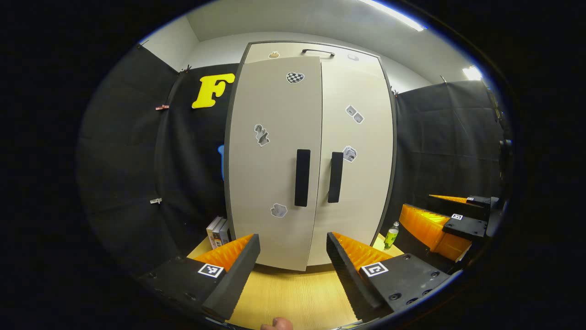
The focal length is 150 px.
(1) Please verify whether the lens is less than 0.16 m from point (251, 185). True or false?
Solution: False
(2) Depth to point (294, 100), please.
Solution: 0.301 m or so.
